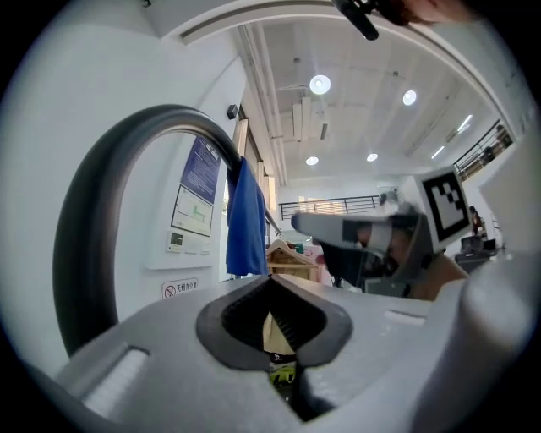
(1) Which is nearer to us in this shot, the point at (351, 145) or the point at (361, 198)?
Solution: The point at (351, 145).
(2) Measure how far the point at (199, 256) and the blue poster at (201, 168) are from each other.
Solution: 51 centimetres.
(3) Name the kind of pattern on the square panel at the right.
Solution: Black-and-white blocky marker pattern
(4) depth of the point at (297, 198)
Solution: 521 centimetres.
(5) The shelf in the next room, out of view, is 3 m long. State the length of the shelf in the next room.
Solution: 3 m
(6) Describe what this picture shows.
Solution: A fisheye view from a gripper shows a white room with round ceiling lights, a blue cloth hanging beside a thick dark curved bar, a poster and a sign on the left wall, and a device with a black-and-white marker on the right.
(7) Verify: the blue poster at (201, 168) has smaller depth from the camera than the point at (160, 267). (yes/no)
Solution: No.
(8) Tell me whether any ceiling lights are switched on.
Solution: Yes, several are on.
